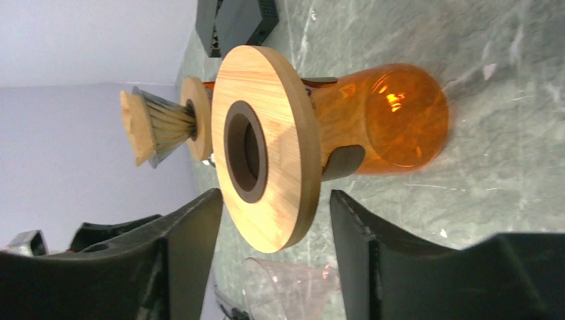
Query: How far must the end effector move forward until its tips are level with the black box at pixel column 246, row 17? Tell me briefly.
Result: Roughly 32.5 cm ahead of the tips.
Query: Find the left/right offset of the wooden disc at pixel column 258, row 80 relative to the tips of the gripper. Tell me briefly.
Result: My estimate is 0.9 cm left.
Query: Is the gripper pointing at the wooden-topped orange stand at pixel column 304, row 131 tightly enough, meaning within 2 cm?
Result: nope
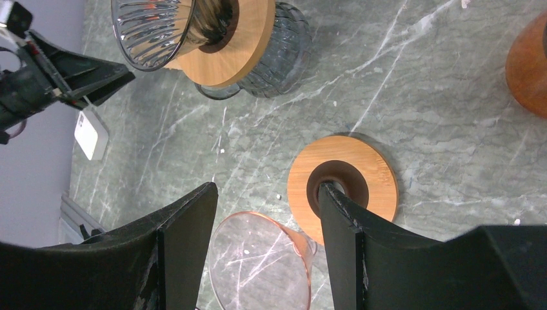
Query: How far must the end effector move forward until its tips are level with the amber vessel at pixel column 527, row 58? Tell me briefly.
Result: Roughly 10.0 cm ahead of the tips.
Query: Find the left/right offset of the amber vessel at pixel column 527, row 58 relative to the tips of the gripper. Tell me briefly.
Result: My estimate is 18.5 cm right.
